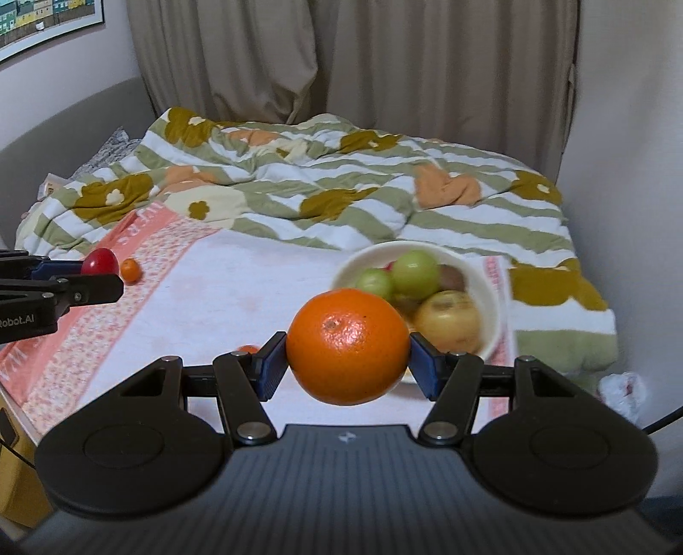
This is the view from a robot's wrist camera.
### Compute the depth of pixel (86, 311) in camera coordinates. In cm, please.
Close to 36.7 centimetres.

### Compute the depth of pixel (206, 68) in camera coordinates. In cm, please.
Close to 123.3 centimetres.

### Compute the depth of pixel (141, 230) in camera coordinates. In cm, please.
Close to 51.3 centimetres.

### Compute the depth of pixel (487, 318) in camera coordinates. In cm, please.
Close to 33.8 centimetres.

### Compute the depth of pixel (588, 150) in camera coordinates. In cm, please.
Close to 84.3 centimetres.

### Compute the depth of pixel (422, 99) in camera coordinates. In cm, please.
Close to 124.5 centimetres.

